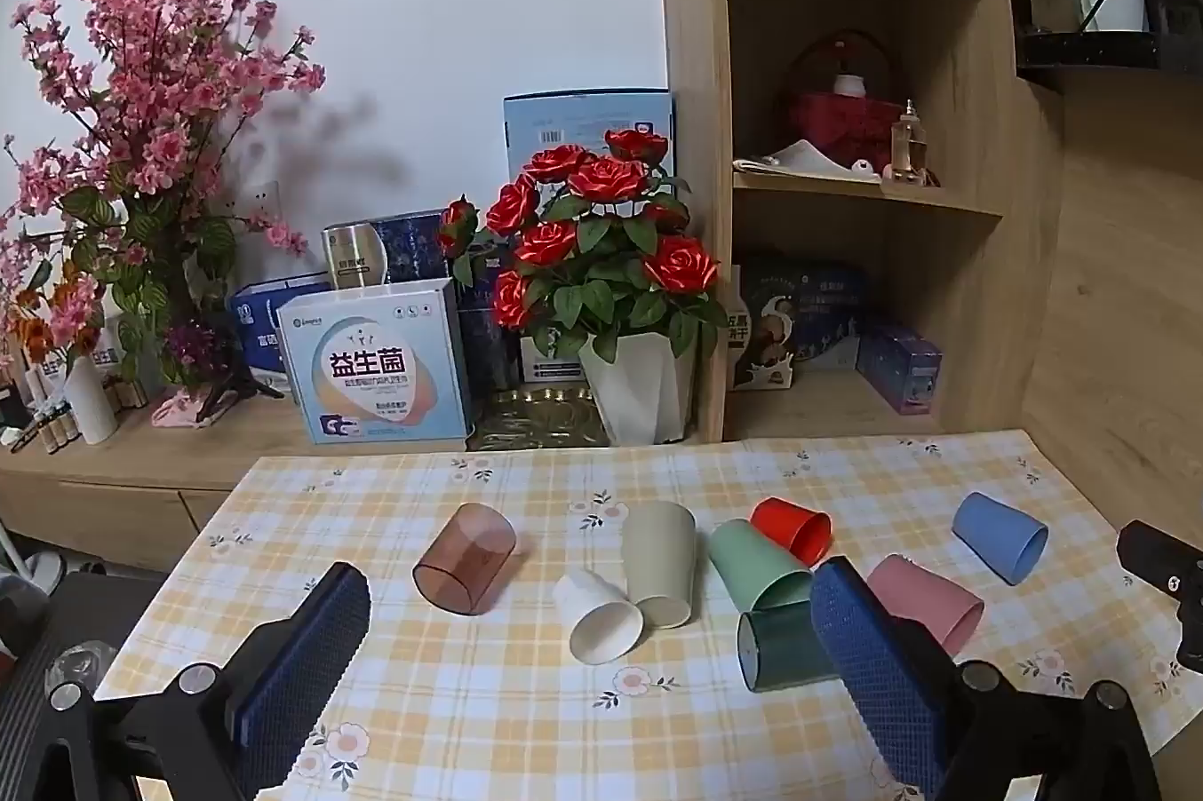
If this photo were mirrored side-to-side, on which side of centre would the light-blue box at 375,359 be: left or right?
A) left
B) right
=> B) right
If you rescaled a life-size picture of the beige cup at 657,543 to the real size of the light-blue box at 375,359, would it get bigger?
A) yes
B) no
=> A) yes
